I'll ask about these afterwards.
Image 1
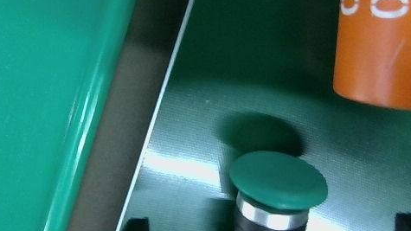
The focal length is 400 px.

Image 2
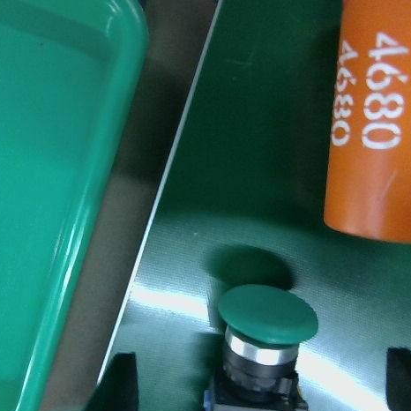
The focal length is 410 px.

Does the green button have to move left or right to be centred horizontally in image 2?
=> left
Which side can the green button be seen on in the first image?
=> right
